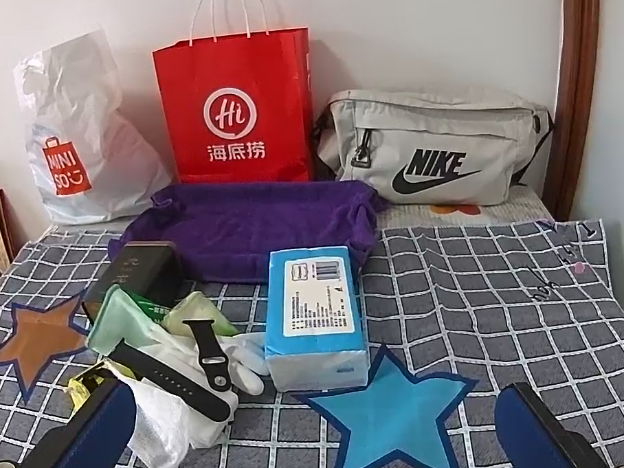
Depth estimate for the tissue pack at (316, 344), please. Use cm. About 36.6 cm
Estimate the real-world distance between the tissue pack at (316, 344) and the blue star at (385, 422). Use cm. About 9.3 cm
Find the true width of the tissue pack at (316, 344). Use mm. About 88 mm
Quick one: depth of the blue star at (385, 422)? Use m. About 0.354 m
